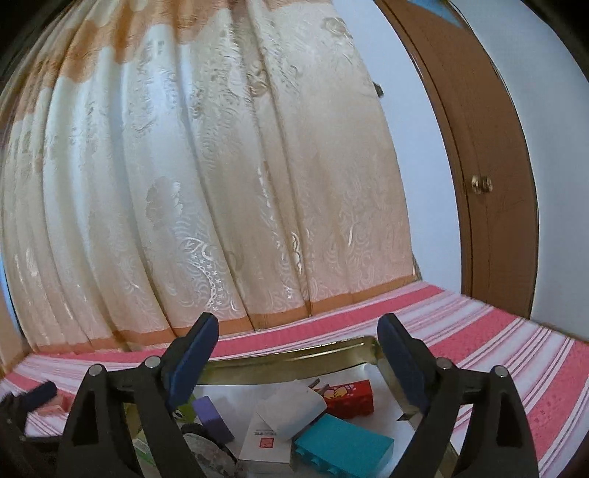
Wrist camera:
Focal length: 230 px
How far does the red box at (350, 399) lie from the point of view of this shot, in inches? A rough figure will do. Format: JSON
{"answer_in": 6}

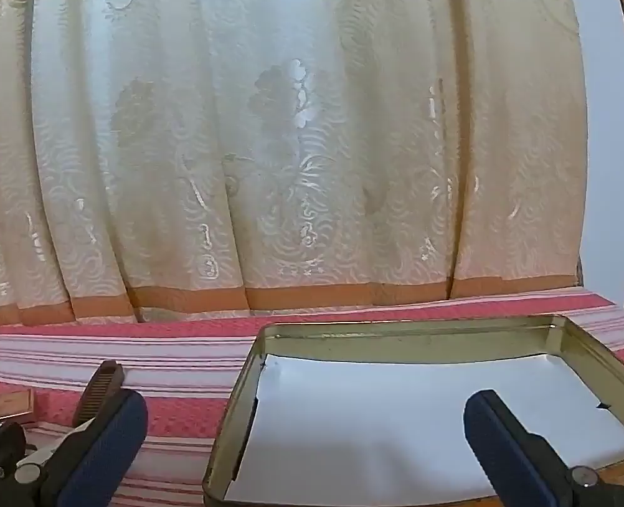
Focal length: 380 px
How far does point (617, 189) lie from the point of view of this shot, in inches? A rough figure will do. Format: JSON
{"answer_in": 22}

